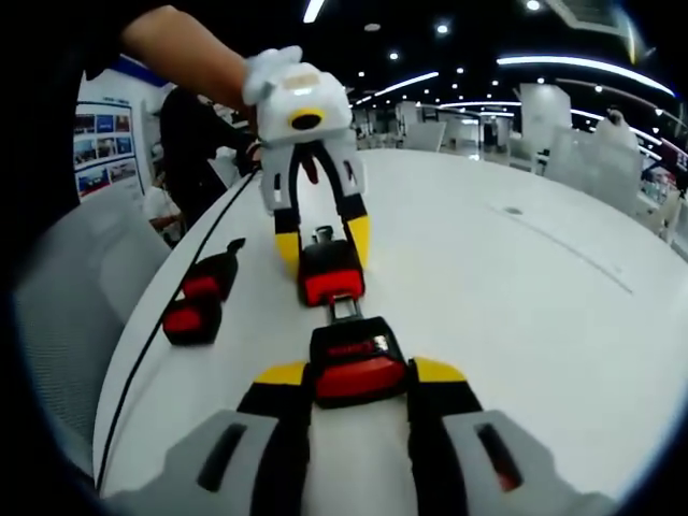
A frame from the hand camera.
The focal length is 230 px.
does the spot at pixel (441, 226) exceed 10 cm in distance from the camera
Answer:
Yep
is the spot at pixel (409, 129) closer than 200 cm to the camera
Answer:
Yep
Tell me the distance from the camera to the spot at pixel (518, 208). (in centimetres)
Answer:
33.1 cm
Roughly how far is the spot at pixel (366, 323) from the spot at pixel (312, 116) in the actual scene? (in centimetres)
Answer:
14.2 cm
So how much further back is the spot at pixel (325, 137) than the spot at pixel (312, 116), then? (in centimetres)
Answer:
3.3 cm
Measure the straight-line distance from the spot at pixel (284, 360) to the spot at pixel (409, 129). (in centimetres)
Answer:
191.5 cm
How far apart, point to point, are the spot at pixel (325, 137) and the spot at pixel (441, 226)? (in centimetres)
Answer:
19.4 cm
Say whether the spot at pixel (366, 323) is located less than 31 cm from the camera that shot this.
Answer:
Yep
